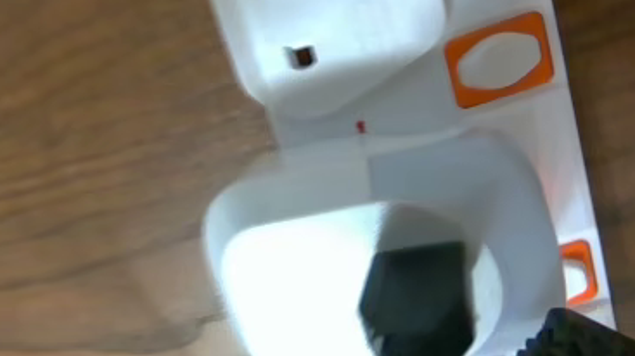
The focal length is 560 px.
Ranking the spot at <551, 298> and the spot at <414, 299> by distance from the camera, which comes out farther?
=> The spot at <551, 298>
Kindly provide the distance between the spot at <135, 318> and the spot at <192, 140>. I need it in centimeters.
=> Around 7.5 cm
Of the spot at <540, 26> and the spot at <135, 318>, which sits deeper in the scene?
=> The spot at <135, 318>
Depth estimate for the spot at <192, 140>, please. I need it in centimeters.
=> Around 17.0 cm
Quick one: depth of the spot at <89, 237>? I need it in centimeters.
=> Around 19.0 cm
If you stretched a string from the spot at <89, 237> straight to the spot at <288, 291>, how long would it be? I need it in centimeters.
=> Around 10.7 cm
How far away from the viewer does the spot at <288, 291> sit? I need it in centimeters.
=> Around 11.3 cm
